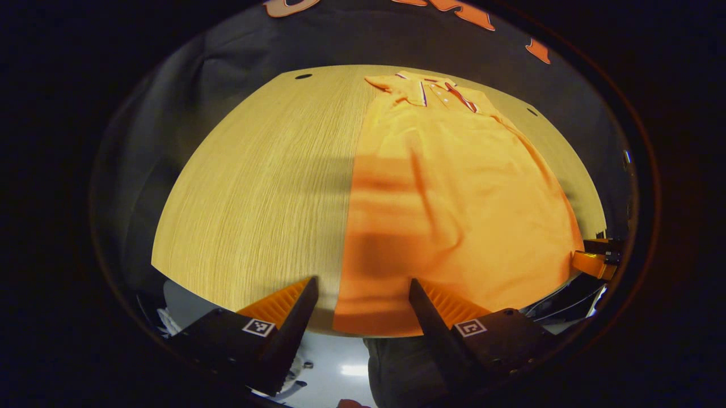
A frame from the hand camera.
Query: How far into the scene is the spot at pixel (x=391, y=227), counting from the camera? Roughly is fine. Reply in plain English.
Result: The spot at pixel (x=391, y=227) is at a depth of 16 cm.
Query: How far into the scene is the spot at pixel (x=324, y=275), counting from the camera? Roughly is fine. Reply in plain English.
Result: The spot at pixel (x=324, y=275) is at a depth of 14 cm.
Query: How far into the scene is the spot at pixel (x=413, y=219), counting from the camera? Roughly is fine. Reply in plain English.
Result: The spot at pixel (x=413, y=219) is at a depth of 16 cm.
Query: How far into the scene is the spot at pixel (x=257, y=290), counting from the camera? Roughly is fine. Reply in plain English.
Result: The spot at pixel (x=257, y=290) is at a depth of 13 cm.
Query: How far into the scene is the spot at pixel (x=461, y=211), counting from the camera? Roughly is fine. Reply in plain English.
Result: The spot at pixel (x=461, y=211) is at a depth of 16 cm.
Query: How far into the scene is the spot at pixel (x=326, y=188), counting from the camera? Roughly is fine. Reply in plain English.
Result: The spot at pixel (x=326, y=188) is at a depth of 19 cm.
